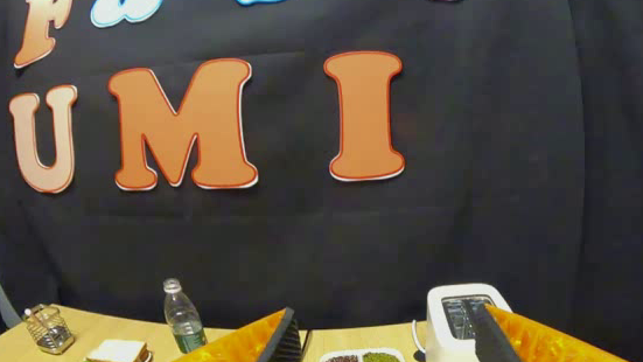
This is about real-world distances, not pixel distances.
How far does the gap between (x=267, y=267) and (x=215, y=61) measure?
0.539 meters

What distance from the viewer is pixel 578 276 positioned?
2.517 feet

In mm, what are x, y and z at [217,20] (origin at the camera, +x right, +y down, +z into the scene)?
(-253, -407, 765)

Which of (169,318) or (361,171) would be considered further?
(361,171)

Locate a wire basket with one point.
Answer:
(48, 328)

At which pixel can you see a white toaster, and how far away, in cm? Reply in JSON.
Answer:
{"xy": [455, 347], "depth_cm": 41.6}

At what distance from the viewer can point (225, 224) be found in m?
0.828

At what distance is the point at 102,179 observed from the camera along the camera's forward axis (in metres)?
0.809

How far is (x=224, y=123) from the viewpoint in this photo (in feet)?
2.605

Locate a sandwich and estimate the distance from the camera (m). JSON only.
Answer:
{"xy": [117, 357], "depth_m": 0.580}

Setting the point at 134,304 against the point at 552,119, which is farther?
the point at 134,304

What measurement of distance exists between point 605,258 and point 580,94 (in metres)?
0.470

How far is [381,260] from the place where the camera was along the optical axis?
0.822m

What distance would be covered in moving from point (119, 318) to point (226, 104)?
70.1 centimetres

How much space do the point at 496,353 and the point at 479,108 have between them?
0.756 m

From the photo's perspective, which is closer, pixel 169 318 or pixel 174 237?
pixel 169 318

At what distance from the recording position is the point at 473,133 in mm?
768

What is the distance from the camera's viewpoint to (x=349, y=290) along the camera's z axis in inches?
32.90

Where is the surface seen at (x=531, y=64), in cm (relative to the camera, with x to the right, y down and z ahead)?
(48.6, -30.6, 73.4)

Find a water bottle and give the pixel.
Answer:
(181, 315)

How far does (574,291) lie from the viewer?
0.781 meters
